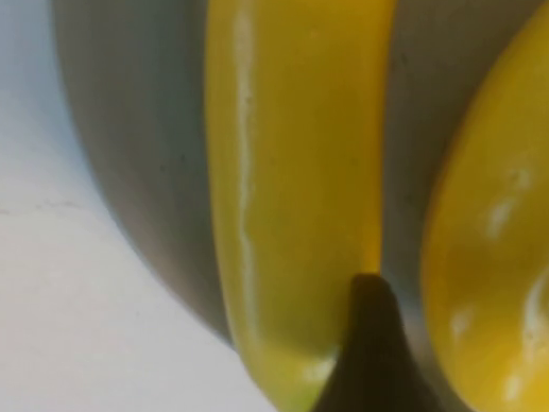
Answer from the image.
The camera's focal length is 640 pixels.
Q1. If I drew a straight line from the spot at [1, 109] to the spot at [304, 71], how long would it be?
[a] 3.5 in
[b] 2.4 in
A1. a

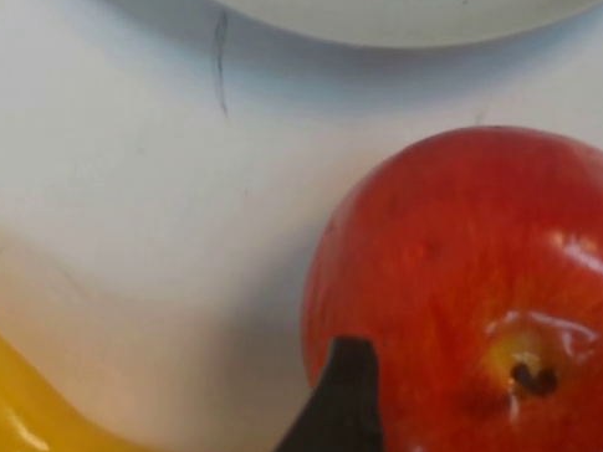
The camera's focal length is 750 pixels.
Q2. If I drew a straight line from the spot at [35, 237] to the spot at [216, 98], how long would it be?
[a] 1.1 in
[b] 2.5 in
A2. b

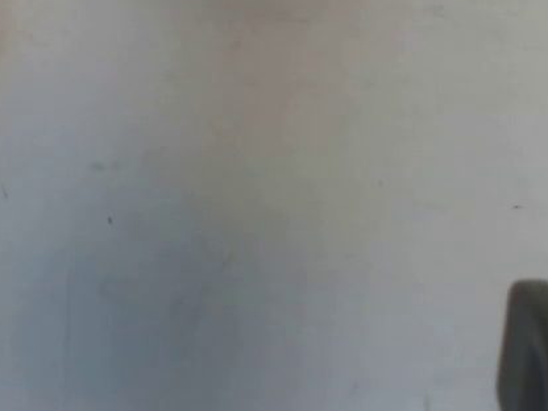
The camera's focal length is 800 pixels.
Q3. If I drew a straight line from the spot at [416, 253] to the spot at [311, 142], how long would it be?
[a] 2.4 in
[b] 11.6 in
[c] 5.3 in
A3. a

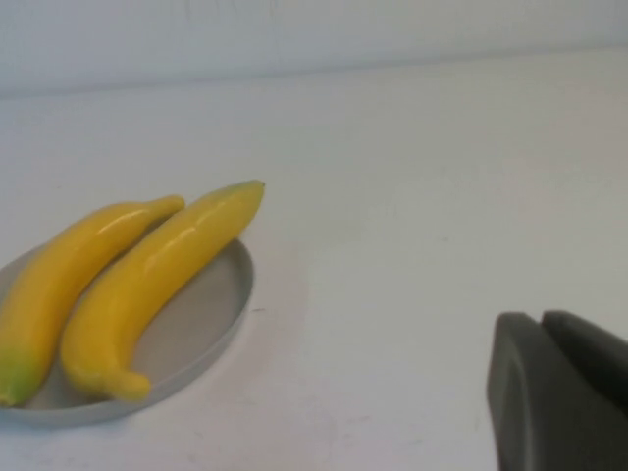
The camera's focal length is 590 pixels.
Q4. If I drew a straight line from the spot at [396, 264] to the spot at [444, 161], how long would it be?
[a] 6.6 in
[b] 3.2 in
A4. a

